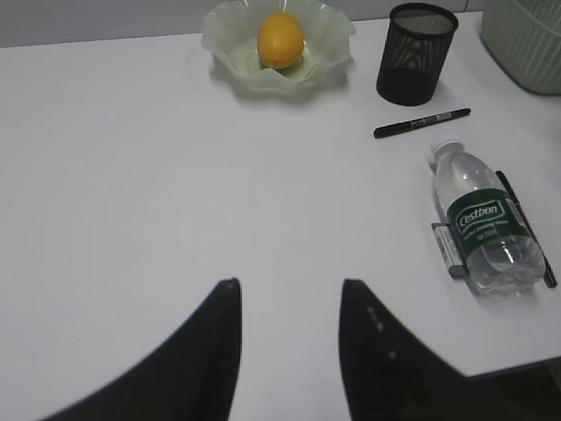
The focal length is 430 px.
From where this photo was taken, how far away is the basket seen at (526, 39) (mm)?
571 mm
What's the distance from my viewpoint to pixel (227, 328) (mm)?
96 mm
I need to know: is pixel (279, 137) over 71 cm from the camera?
no
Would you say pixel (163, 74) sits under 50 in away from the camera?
yes
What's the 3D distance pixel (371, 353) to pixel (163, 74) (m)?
0.577 m
